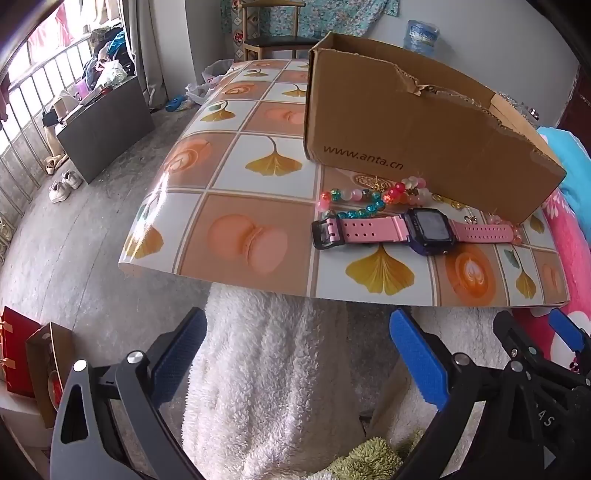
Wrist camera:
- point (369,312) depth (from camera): 61.9 centimeters
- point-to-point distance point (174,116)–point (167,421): 157.1 centimeters
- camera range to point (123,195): 80.1 centimeters
